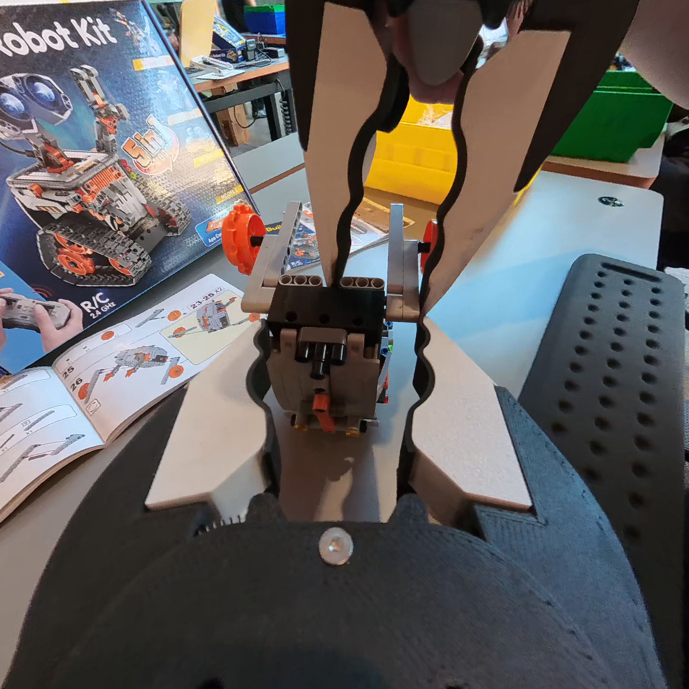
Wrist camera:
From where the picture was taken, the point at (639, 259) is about 35.7 centimeters away.
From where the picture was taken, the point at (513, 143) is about 9.6 centimeters away.
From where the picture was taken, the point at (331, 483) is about 20.7 centimeters away.
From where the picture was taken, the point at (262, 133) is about 284.0 centimeters away.
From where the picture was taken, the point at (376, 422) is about 21.4 centimeters away.
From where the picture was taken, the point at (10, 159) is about 23.6 centimeters away.
